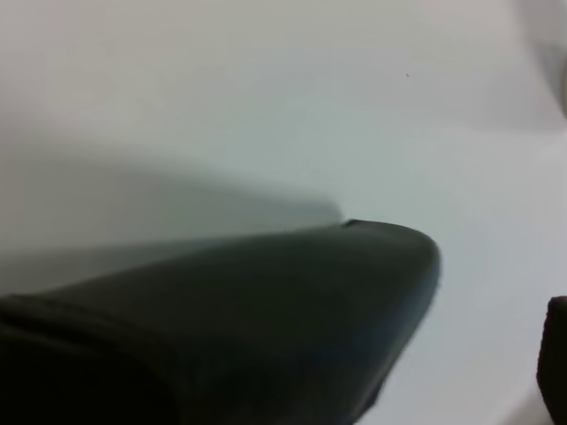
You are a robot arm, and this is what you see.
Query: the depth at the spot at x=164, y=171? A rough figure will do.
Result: around 0.17 meters
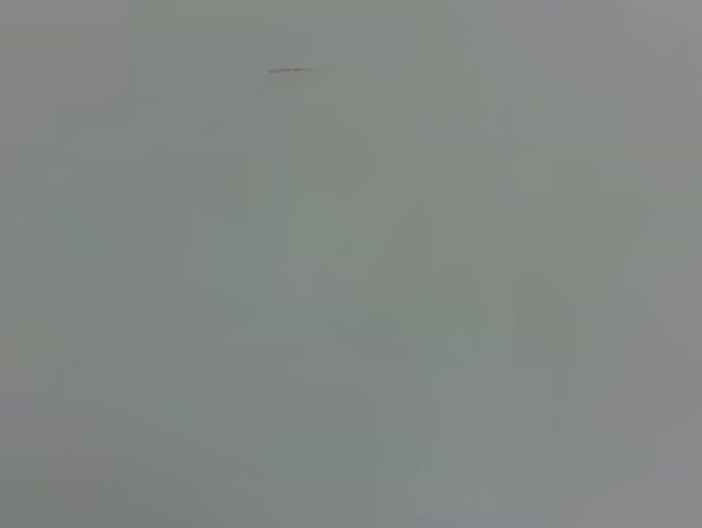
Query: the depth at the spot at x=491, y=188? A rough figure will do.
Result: around 0.43 meters
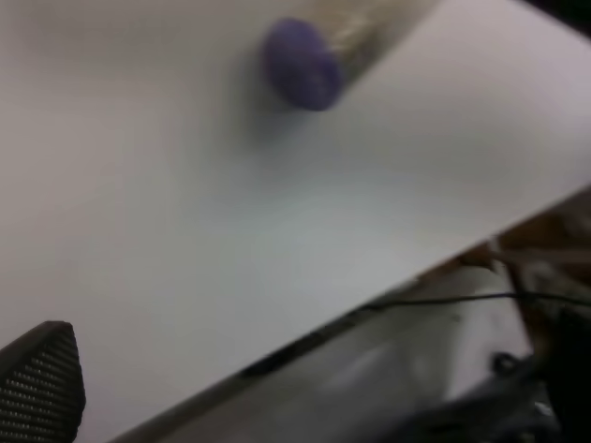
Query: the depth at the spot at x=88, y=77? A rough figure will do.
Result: around 0.33 meters
